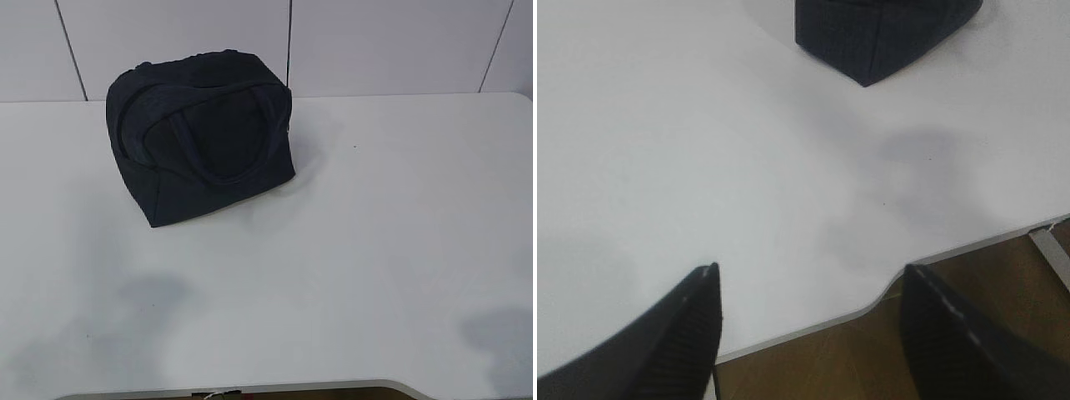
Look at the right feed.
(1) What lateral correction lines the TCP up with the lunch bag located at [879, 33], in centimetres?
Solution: 7.5 centimetres right or so.
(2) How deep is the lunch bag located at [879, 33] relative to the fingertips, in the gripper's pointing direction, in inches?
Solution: 14.2 inches along the approach axis.
